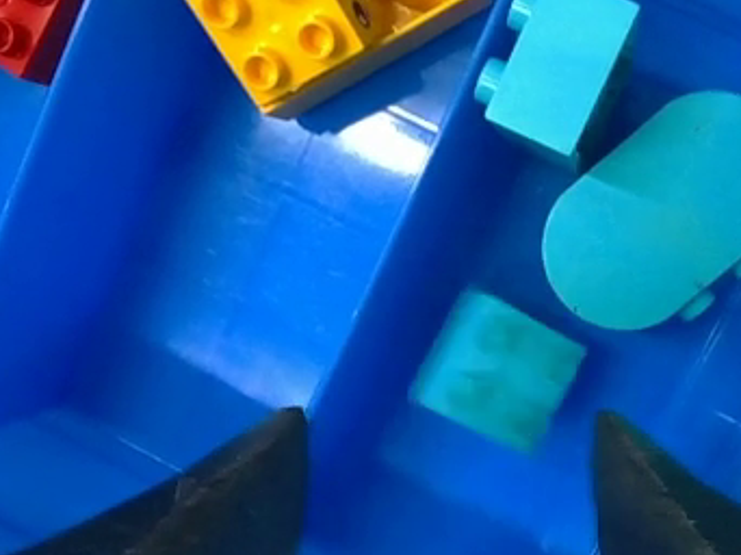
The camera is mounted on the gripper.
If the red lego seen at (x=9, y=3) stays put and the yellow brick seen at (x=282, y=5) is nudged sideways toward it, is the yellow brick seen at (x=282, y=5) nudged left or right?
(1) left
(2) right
(1)
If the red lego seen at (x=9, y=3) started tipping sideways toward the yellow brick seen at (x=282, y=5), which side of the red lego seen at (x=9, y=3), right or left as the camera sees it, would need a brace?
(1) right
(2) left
(1)
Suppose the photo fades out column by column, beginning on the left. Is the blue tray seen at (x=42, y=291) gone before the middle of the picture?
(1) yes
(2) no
(1)
